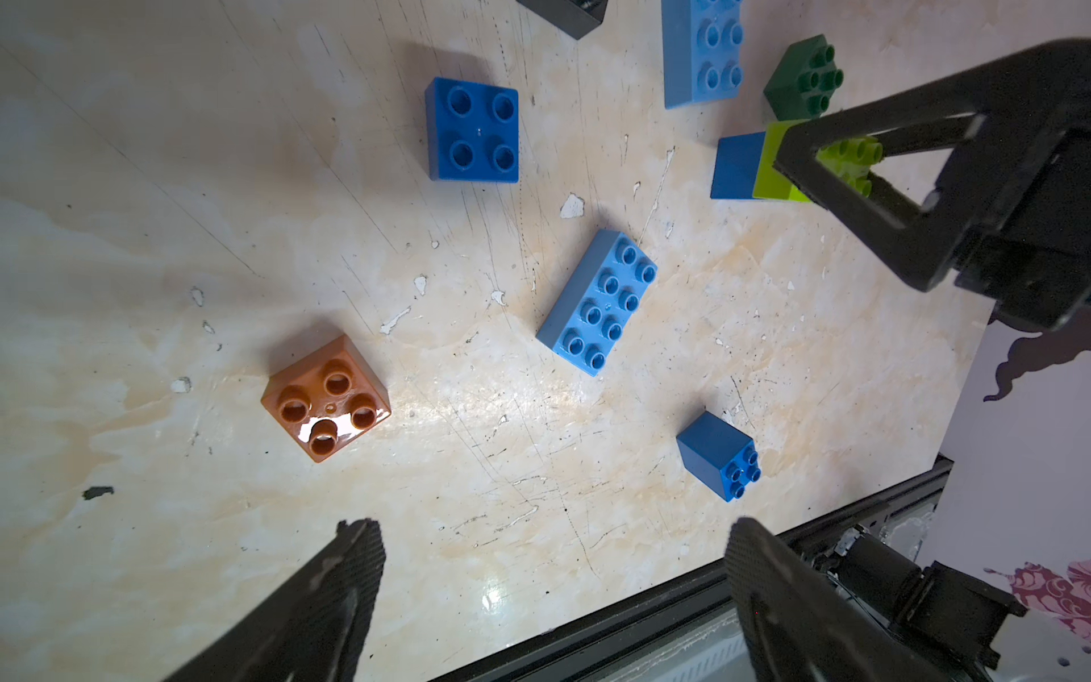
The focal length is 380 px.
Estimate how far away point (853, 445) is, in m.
0.415
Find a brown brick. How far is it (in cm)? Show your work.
Location: (327, 398)
Edges: (299, 360), (353, 440)
Span in the image = √((353 − 299)² + (440 − 360)²) = 97 px
Actual span ≈ 3.4 cm
Depth = focal length × actual span / span in the image = 380 × 3.4 / 97 = 13.3 cm
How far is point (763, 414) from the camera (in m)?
0.315
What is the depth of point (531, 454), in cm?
21.4
